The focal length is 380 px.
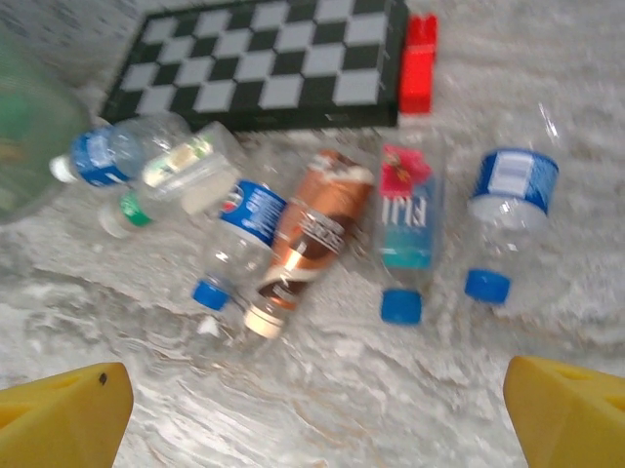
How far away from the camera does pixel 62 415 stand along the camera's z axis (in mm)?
71

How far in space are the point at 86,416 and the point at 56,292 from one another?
0.42m

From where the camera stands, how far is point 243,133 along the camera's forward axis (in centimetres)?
44.0

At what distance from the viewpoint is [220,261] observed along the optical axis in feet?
1.08

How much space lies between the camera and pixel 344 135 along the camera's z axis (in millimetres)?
404

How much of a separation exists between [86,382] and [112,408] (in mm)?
12

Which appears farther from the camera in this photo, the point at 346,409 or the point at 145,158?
the point at 145,158

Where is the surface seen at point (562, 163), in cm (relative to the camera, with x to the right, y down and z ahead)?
(21.7, -6.2, 33.0)

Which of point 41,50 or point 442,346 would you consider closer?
point 442,346

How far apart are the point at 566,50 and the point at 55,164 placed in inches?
22.18

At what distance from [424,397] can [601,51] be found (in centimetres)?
36.6

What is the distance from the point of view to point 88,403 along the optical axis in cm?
7.8

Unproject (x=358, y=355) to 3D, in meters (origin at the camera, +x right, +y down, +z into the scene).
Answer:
(0.037, 0.099, 0.310)

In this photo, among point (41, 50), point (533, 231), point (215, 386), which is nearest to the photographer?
point (533, 231)

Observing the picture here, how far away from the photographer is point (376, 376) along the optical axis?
300mm

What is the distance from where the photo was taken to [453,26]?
1.396 ft

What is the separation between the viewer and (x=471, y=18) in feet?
1.39
